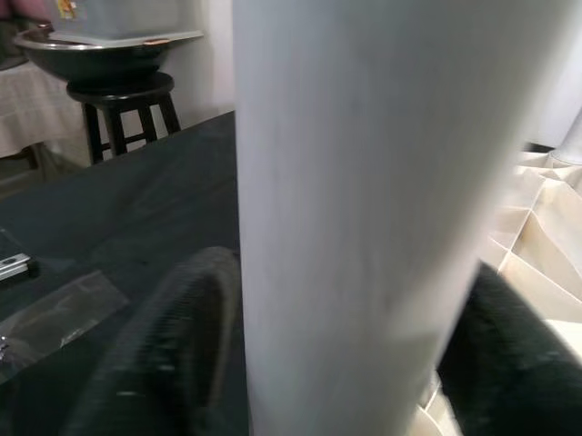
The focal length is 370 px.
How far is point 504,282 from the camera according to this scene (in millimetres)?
71

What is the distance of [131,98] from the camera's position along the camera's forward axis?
956 millimetres

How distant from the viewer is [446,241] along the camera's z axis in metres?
0.060

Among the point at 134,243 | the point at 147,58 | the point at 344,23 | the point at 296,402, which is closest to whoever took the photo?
the point at 344,23

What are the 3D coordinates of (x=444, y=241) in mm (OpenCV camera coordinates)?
(25, 4, 60)

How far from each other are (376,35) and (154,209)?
0.392 m

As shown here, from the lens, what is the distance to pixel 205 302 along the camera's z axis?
0.247 ft

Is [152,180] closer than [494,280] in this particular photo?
No

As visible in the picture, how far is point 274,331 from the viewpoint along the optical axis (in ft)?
0.216

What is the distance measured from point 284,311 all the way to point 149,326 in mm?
24

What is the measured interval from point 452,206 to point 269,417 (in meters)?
0.055

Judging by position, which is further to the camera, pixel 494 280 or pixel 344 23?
pixel 494 280

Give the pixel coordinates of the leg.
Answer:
(355, 199)

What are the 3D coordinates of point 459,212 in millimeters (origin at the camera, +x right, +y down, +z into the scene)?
(28, 0, 60)

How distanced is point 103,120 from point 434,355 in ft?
3.839

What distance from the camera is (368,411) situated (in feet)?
0.226

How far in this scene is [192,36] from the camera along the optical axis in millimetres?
966

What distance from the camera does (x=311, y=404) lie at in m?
0.069
